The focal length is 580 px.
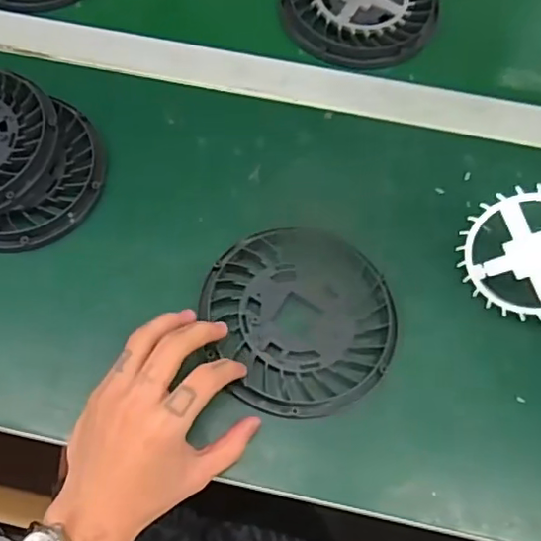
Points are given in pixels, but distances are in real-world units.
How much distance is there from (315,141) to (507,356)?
212 mm

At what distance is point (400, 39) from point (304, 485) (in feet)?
1.216

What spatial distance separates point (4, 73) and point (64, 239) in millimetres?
140

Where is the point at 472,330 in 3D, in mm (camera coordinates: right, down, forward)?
(136, 44, 419)

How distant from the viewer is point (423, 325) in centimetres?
41.6

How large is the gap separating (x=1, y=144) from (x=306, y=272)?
0.240 metres

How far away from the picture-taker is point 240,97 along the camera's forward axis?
0.485 m

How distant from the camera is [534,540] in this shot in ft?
1.201

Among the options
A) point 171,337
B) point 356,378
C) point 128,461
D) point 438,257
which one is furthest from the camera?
point 438,257

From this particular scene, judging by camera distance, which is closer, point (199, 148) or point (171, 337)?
point (171, 337)

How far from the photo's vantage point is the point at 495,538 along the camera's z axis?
0.363m

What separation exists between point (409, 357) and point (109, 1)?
2.799 feet

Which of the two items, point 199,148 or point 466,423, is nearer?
point 466,423

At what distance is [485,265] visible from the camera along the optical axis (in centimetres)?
41.9

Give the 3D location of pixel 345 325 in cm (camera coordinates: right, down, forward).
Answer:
(4.9, 3.9, 40.0)

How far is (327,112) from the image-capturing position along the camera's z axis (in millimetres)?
483

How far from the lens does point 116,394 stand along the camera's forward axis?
322 mm

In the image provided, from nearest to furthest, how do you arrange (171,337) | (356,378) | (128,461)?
1. (128,461)
2. (171,337)
3. (356,378)

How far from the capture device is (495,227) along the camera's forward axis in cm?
41.0

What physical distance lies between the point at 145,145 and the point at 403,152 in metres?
0.201

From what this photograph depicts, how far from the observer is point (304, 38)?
1.698 ft

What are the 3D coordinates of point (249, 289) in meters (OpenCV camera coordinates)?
(-0.016, 0.014, 0.403)

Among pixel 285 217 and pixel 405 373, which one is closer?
pixel 405 373
